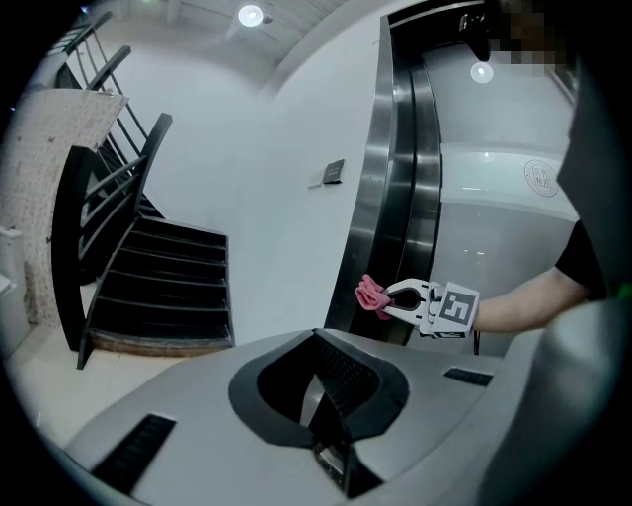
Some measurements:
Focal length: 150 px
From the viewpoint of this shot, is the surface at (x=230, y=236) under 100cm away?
no

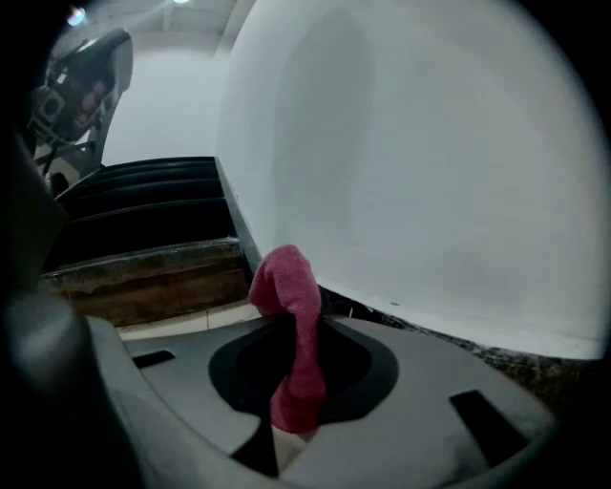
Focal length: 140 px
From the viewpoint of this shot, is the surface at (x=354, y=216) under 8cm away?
no

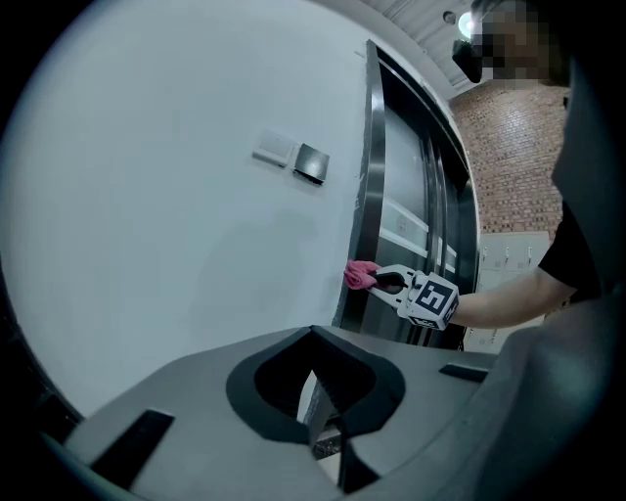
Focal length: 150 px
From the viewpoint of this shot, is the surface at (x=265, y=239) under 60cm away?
yes

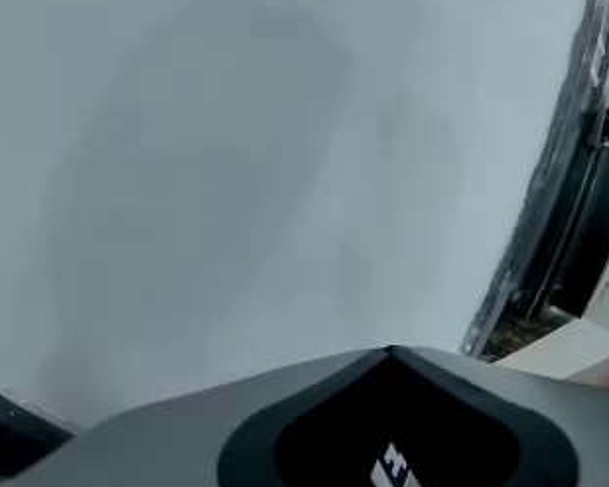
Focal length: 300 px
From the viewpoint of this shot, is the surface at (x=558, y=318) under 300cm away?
yes

